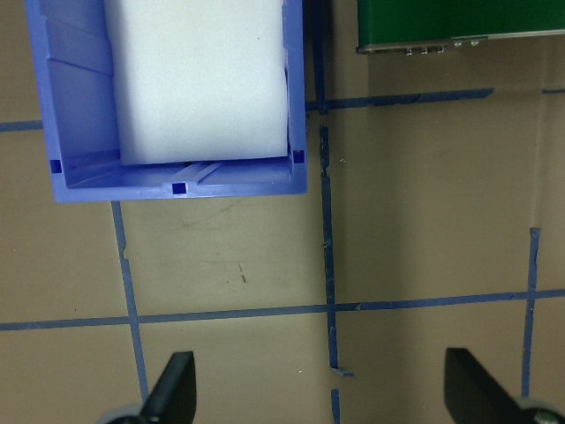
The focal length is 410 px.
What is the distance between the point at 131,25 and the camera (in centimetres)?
39.9

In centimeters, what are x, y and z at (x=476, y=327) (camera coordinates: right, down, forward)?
(22.6, 13.7, 48.6)

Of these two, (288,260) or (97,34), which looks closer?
(97,34)

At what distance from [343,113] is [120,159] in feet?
0.778

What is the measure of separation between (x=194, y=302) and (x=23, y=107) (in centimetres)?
28.3

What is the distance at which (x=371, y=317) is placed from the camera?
48.6cm

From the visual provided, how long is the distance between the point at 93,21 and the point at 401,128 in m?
0.317

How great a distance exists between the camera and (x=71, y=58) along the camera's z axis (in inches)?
13.42

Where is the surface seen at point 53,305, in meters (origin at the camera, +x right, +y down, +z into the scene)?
(-0.279, 0.111, 0.490)

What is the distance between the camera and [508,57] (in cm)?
41.3

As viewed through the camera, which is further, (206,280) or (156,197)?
(206,280)

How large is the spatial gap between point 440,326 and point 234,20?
0.409 meters

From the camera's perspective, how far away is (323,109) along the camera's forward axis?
429 mm

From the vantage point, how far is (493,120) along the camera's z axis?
1.405 feet

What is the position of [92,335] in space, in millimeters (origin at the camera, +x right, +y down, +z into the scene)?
(-237, 150, 499)

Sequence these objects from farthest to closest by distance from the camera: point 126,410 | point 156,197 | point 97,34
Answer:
point 126,410
point 97,34
point 156,197

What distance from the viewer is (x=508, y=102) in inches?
16.67

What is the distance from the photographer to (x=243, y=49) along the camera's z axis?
403 millimetres

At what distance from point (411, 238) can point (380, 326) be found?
0.373 ft

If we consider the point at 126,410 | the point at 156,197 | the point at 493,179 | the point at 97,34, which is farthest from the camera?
the point at 126,410

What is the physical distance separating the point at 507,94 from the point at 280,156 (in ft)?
0.797

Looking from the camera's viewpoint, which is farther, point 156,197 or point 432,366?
point 432,366

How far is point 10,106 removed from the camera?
1.429ft
